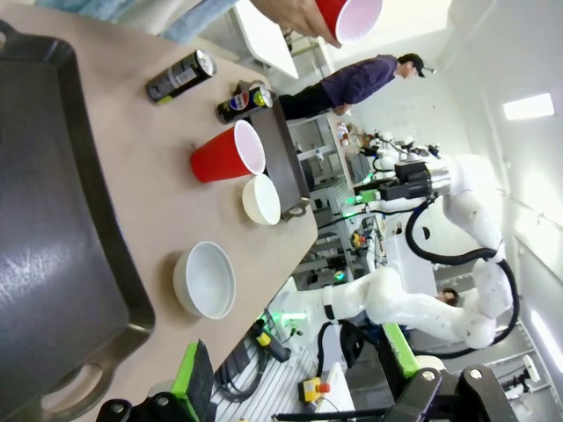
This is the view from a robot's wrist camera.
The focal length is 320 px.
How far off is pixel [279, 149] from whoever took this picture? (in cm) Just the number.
89.3
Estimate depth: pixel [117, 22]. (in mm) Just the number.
399
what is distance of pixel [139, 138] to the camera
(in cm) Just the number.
41.4
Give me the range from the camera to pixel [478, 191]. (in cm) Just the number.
64.5
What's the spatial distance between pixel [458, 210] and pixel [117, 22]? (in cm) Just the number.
78.9
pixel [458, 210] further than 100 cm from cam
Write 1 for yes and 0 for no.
0
